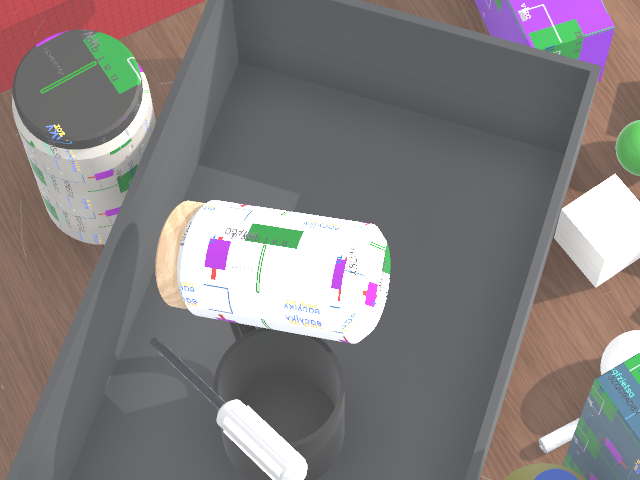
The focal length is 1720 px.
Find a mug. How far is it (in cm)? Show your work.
Location: (285, 394)
Edge pixels: (231, 329), (343, 439)
Span in the image = √((343 - 231)² + (439 - 329)²) = 157 px
Actual span ≈ 10.5 cm
Distance = focal length × actual span / span in the image = 1720 × 10.5 / 157 = 115.0 cm
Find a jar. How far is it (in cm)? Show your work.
Location: (274, 269)
Edge pixels: (157, 249), (387, 288)
Span in the image = √((387 - 157)² + (288 - 249)²) = 233 px
Actual span ≈ 14.3 cm
Distance = focal length × actual span / span in the image = 1720 × 14.3 / 233 = 105.6 cm
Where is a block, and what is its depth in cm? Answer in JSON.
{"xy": [601, 230], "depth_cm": 114.7}
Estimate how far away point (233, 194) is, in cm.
121.0
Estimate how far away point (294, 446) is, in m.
1.04
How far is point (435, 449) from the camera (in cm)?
113.0
